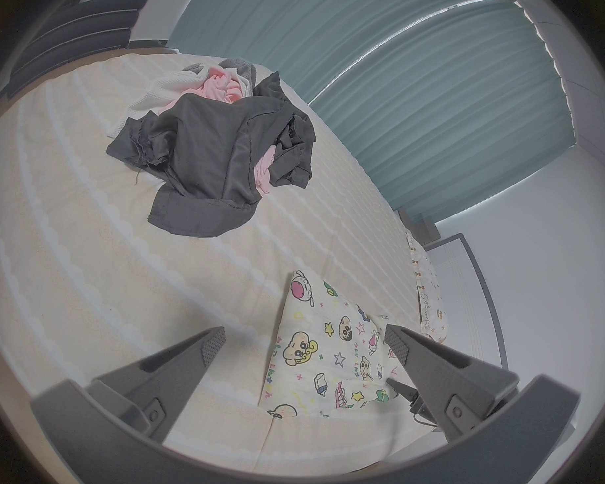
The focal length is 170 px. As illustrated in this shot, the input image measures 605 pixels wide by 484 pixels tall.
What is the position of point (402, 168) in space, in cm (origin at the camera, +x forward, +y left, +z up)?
(129.2, -86.7, 64.8)

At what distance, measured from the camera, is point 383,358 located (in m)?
0.313

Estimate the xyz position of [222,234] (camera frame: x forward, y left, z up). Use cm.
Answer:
(23.4, 11.6, 1.2)

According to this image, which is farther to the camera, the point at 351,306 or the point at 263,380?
the point at 351,306

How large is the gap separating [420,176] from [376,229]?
1.049 m

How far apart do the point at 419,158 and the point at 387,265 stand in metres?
1.162

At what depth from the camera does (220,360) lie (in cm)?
16.0

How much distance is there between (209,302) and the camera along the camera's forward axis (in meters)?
0.183

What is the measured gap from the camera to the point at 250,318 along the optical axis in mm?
211

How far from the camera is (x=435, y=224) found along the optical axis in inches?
59.97

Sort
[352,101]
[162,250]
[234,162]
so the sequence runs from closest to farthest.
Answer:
[162,250], [234,162], [352,101]

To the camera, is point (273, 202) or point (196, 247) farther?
point (273, 202)

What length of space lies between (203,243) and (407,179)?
1.667 metres

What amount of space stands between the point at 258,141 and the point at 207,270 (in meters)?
0.217

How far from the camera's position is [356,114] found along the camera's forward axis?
1.106 meters

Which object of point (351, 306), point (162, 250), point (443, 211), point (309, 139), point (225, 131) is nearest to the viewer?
point (162, 250)

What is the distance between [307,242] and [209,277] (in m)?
0.211

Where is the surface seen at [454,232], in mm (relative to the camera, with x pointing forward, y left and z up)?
(1291, -1446, 101)

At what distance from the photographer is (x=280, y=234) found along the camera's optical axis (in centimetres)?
31.3

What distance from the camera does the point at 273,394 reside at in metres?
0.157

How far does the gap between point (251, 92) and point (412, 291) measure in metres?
1.044

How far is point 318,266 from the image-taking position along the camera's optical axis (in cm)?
35.0

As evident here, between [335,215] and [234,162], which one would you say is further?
[335,215]
